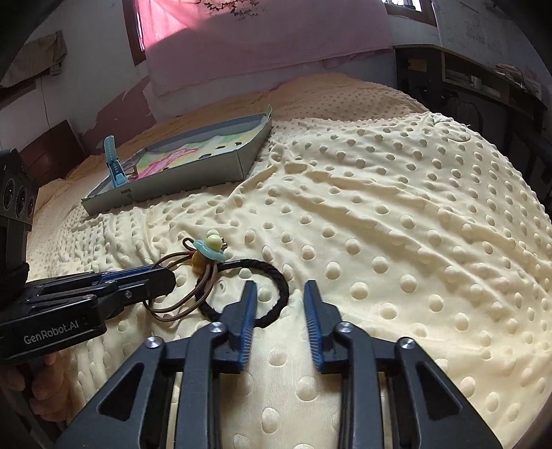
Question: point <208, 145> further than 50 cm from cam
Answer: No

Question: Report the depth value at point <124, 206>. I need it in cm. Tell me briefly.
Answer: The distance between the lens and point <124, 206> is 25.4 cm.

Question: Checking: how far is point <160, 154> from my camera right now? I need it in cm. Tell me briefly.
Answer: The camera is separated from point <160, 154> by 43.4 cm.

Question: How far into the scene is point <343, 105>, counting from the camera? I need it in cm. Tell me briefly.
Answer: Looking through the camera, point <343, 105> is about 42.3 cm away.

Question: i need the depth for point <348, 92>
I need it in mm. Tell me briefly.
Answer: The z-distance from the camera to point <348, 92> is 446 mm.

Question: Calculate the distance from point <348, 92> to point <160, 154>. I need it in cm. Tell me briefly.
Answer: The segment joining point <348, 92> and point <160, 154> has a length of 50.5 cm.

